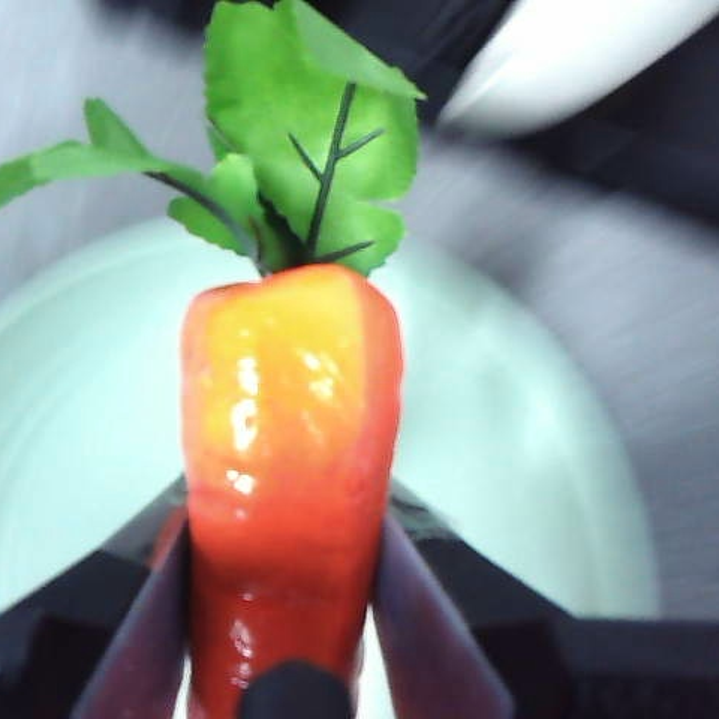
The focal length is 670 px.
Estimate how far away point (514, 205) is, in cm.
23.5
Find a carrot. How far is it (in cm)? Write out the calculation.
Position in the image: (291, 352)
Edges: (189, 492), (387, 492)
Apparent size = 387 - 189 = 198 px
True size ≈ 3.0 cm
Depth = focal length × true size / apparent size = 670 × 3.0 / 198 = 10.2 cm
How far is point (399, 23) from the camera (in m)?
0.26
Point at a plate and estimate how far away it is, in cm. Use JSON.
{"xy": [41, 438], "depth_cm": 22.6}
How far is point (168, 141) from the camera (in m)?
0.27
